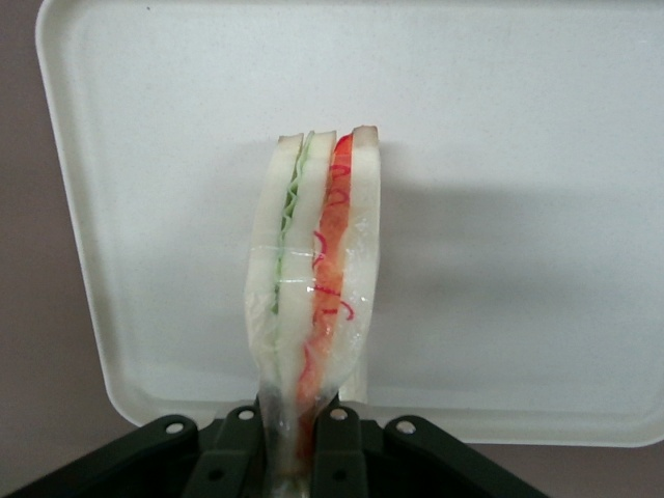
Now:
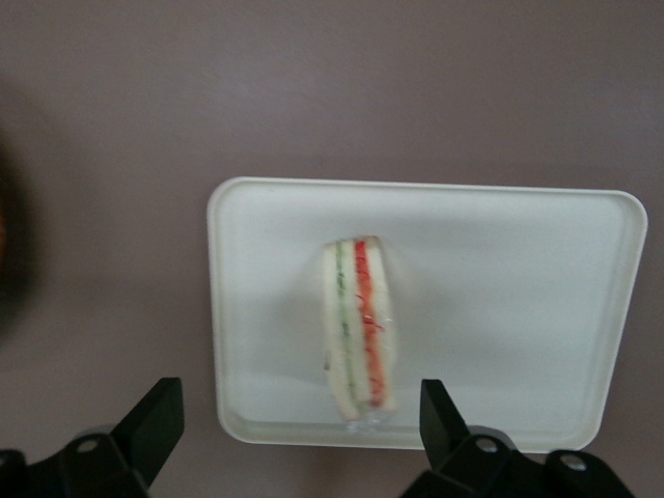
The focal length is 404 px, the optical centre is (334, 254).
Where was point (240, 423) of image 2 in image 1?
[142, 401]
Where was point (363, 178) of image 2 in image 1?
out of view
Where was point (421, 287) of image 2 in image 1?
[413, 180]
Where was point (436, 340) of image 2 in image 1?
[437, 271]
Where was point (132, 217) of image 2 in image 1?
out of view
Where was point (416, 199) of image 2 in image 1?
[402, 15]
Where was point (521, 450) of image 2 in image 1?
[566, 440]
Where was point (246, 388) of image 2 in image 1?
[146, 348]
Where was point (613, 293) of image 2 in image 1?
out of view
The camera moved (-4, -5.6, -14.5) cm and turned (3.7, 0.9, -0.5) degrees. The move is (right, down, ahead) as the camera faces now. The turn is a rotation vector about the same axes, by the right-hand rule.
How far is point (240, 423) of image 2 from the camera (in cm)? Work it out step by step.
In image 1: (142, 401)
Lens distortion: small
Corrected for the turn = (142, 401) rotated by (-3.7, -0.9, 0.5) degrees = (128, 431)
Disparity in x = 128 - 240 = -112 px
Pixels from centre = 128 - 334 = -206 px
Depth = (focal length × move right - pixels from centre × move ahead) / disparity = (404 × (-4) - (-206) × (-14.5)) / (-112) = (-1616 - 2987) / (-112) = -4603 / (-112) = 41.1 cm
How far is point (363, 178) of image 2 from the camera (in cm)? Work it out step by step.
In image 1: out of view, so can't triangulate
Estimated depth ≈ 34.6 cm
